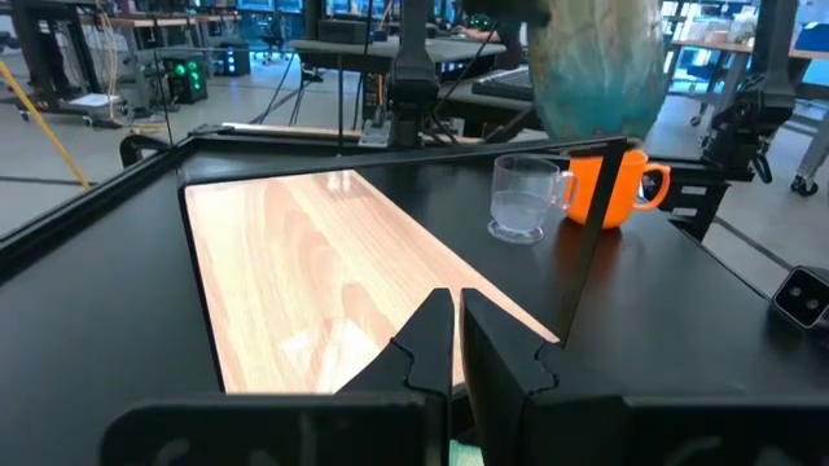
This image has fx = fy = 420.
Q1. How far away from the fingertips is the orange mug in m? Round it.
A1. 0.45 m in a straight line.

